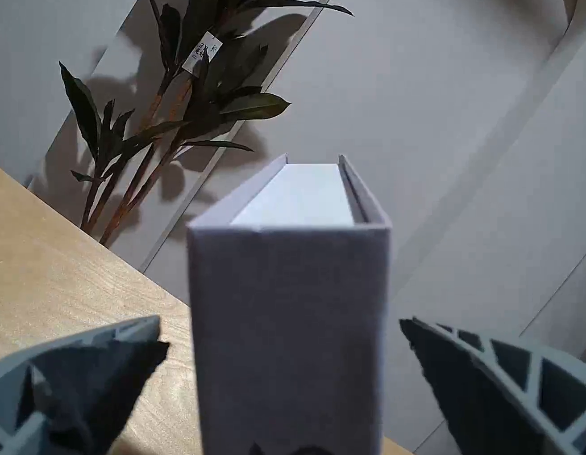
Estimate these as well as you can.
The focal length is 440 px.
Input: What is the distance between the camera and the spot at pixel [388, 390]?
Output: Around 165.2 centimetres
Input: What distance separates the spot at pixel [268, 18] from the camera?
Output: Around 131.6 centimetres
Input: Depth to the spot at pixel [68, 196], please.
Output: Around 148.0 centimetres
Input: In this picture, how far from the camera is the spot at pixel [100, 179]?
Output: Around 124.6 centimetres
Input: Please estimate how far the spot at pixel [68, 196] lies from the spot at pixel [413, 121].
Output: Around 127.1 centimetres
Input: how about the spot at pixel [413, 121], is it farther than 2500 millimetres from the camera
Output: No
